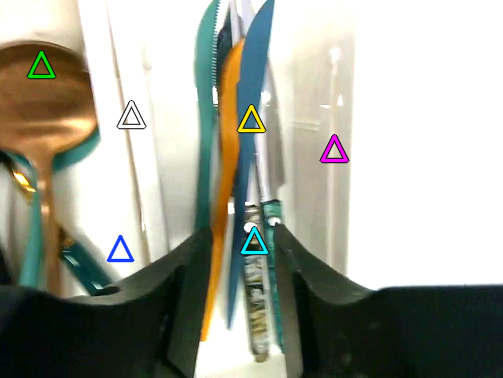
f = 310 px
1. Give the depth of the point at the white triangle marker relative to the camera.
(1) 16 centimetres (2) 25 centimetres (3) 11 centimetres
3
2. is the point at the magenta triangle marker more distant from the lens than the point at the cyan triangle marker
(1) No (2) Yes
1
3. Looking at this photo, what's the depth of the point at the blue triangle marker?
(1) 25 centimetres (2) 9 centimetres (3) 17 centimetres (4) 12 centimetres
3
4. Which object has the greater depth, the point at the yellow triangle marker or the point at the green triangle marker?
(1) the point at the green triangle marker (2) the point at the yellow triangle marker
2
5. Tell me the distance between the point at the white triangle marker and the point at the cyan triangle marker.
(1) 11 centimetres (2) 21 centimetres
1
